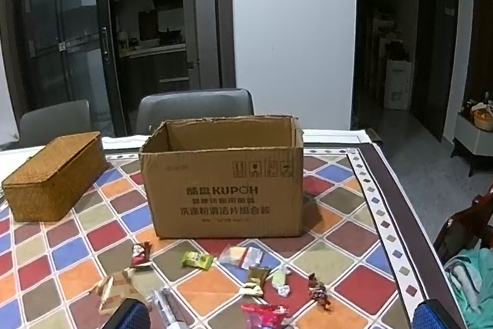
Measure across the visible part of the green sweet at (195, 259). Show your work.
Physical size ~ 4.6 cm
Edge pixels: (182, 257), (214, 263)
Size in the image = sqrt((214 - 182)**2 + (263 - 257)**2) = 33 px
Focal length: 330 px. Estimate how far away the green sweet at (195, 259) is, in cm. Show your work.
Distance = focal length * physical size / size in the image = 330 * 4.6 / 33 = 46.0 cm
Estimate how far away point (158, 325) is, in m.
0.36
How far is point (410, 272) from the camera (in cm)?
43.5
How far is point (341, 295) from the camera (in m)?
0.41
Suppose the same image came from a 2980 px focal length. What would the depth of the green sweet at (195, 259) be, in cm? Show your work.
Distance = focal length * physical size / size in the image = 2980 * 4.6 / 33 = 415.4 cm
